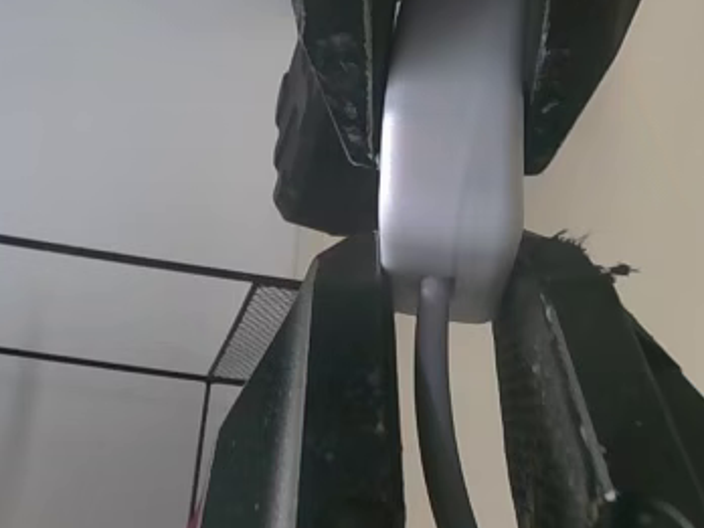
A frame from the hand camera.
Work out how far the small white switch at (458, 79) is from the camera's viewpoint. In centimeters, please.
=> 7.6
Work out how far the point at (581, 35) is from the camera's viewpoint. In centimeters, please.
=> 7.4
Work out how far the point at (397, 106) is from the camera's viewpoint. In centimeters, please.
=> 7.6
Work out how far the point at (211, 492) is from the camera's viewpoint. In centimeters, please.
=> 6.5
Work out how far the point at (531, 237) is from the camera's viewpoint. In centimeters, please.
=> 8.0
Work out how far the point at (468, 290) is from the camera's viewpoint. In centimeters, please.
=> 7.8
